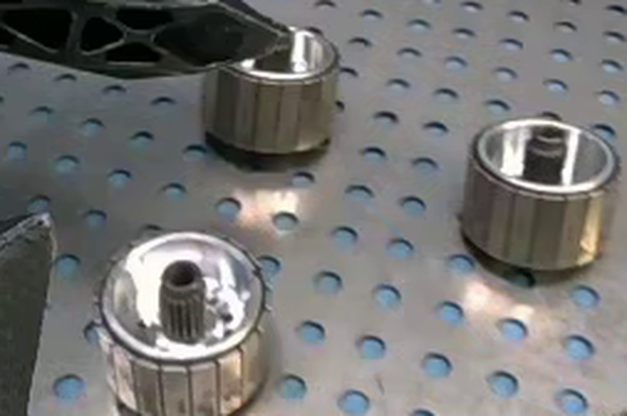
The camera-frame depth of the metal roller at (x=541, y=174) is 23 cm.
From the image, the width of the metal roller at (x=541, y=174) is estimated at 3 cm.
